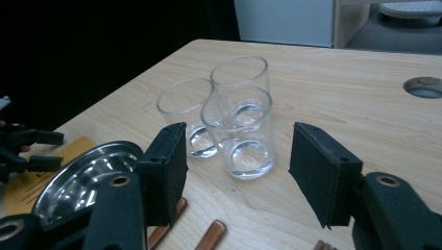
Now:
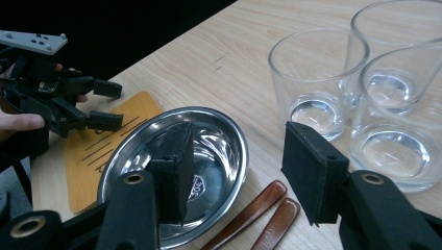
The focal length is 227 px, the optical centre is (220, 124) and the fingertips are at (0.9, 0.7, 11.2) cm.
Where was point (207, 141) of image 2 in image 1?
[127, 165]
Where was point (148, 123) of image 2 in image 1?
[77, 159]
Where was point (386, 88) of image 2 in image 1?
[250, 112]
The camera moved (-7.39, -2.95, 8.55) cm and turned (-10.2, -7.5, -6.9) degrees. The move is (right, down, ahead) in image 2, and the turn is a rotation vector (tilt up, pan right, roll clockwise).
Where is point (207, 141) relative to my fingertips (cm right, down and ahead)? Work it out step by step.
Match in image 1: (127, 165)
Lens distortion: small
Without the rotation = (127, 165) rotated by (10.2, 7.5, 6.9) degrees = (159, 114)
Shift in x = 159 - 207 = -48 px
Pixels from centre = 159 - 220 = -61 px
Depth = (focal length · move right - pixels from centre · move ahead) / shift = (227 · (-7.39) - (-61) · 8.55) / (-48) = (-1677.53 - (-521.55)) / (-48) = -1155.98 / (-48) = 24.1 cm
Right of the camera = (x - centre x) · depth / focal length = (207 - 220) · 24.1 / 227 = -1.4 cm
Down from the camera = (y - centre y) · depth / focal length = (141 - 124) · 24.1 / 227 = 1.8 cm
From the fingertips = (right, down, depth) - fingertips = (-1.4, 1.8, 24.1) - (0.9, 0.7, 11.2) = (-2.3, 1.1, 12.9) cm
If I closed now, would that point be between the fingertips? no
